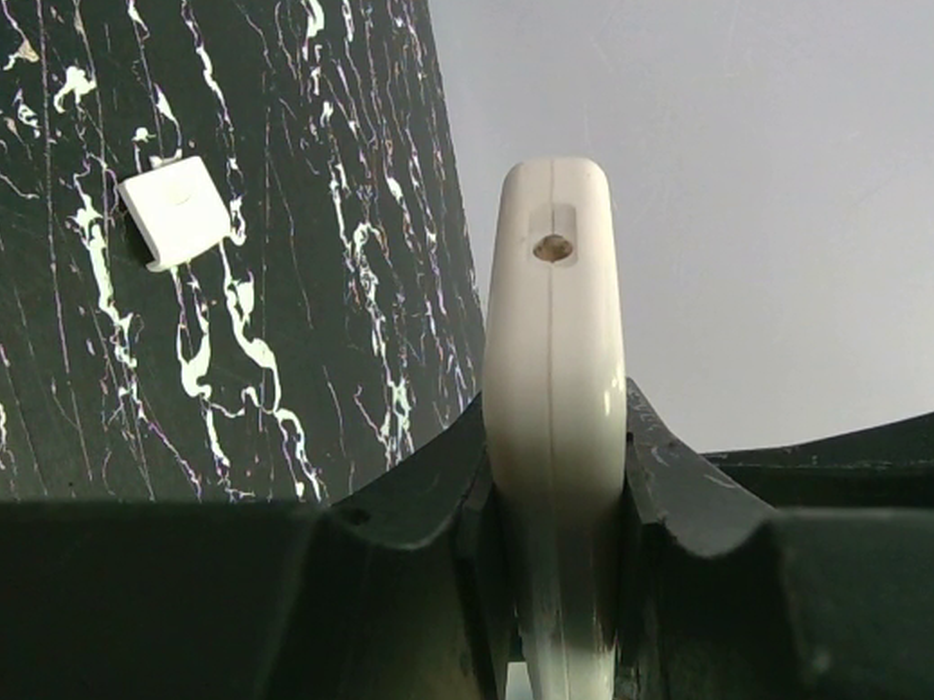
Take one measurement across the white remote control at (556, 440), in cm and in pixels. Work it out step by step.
Real size ≈ 1.7 cm
Edge pixels: (486, 440), (625, 440)
Size in the image = 625 - 486 = 139 px
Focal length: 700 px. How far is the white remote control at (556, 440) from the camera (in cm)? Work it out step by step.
Distance from the camera = focal length * real size / size in the image = 700 * 1.7 / 139 = 8.6 cm
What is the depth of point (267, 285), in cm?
33.1
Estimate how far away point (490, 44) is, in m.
0.72
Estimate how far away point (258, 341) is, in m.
0.32
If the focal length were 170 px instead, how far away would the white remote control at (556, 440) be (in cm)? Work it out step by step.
Distance from the camera = focal length * real size / size in the image = 170 * 1.7 / 139 = 2.1 cm
